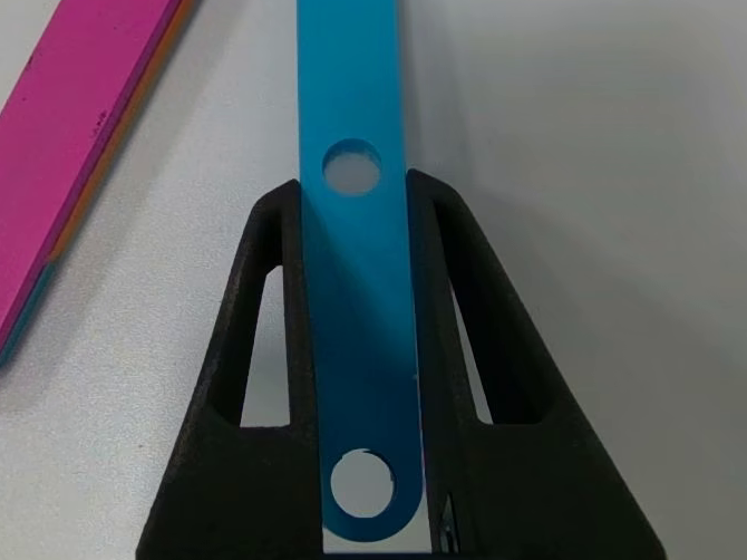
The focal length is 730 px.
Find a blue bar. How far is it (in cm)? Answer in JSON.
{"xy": [342, 35], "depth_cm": 12.8}
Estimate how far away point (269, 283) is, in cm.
13.7
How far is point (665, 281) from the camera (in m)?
0.130
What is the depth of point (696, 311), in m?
0.129
